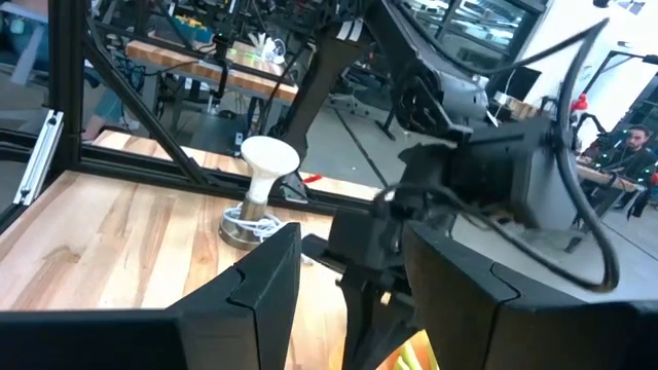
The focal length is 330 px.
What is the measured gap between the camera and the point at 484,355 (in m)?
0.065

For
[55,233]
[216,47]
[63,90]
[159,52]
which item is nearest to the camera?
[55,233]

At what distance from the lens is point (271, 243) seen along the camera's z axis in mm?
88

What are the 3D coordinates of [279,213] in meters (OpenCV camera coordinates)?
(-0.096, 0.063, 0.685)

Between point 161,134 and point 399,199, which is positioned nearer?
point 399,199

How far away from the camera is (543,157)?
0.219 meters

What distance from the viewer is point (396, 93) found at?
0.306 meters

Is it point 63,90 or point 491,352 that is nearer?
point 491,352

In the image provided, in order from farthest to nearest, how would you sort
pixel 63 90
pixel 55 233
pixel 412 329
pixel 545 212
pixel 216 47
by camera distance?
1. pixel 216 47
2. pixel 63 90
3. pixel 55 233
4. pixel 412 329
5. pixel 545 212

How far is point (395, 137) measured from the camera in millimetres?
4854

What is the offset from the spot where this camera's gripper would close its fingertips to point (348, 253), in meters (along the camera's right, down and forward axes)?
(0.006, 0.037, 0.154)

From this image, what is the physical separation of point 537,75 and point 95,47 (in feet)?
13.100

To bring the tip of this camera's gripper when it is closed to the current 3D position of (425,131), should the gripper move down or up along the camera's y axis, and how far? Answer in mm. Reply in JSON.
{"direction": "up", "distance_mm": 61}

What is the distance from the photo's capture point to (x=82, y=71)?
1.698 feet

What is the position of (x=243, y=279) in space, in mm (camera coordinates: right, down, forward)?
(-17, 20, 68)

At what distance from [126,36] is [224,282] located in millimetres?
1770

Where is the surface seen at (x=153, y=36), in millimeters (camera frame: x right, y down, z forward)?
(-823, -694, 1589)

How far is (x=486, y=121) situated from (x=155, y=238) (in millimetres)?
482

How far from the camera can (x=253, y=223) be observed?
557 millimetres

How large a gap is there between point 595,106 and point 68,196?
449.9 centimetres

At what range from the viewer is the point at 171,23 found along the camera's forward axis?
5.471 feet

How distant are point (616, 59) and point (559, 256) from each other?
2.103 m

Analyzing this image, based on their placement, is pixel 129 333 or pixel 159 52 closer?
pixel 129 333

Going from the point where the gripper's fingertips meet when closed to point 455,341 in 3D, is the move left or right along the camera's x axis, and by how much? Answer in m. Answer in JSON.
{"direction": "right", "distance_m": 0.019}

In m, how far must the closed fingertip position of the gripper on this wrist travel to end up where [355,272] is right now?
0.167

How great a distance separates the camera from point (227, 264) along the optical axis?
0.521 metres

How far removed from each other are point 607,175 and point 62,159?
360.2 cm
